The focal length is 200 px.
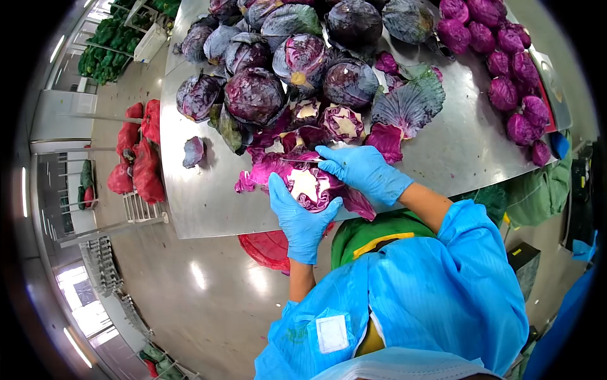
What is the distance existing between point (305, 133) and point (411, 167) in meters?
0.27

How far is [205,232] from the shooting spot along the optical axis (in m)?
0.61

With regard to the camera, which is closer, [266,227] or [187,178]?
[266,227]

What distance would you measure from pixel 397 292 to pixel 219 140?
0.60 metres

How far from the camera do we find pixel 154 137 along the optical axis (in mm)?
1073

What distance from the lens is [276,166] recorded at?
48.4 centimetres

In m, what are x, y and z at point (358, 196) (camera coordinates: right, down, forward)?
(0.118, 0.024, 0.458)

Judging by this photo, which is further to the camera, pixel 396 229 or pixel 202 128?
pixel 202 128

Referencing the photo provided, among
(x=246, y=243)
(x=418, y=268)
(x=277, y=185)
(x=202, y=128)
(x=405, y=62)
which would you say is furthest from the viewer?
(x=246, y=243)

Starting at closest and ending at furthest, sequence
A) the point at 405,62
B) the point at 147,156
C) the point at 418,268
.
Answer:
the point at 418,268 → the point at 405,62 → the point at 147,156

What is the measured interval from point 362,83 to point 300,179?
0.23 metres

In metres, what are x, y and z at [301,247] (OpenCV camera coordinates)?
(-0.014, 0.112, 0.345)

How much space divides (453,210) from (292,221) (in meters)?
0.28

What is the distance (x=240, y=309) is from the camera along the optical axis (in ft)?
5.43

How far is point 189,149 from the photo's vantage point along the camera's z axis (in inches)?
22.51

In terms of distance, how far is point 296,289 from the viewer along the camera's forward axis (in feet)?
1.15

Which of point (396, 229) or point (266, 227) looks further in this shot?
point (266, 227)

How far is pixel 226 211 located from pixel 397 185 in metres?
0.49

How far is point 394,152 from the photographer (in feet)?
1.40

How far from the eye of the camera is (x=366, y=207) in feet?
1.47

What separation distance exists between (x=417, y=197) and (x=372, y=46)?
0.41 metres

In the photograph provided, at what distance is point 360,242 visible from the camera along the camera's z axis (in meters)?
0.42

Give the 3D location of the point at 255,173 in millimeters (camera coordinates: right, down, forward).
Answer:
(-139, -34, 491)
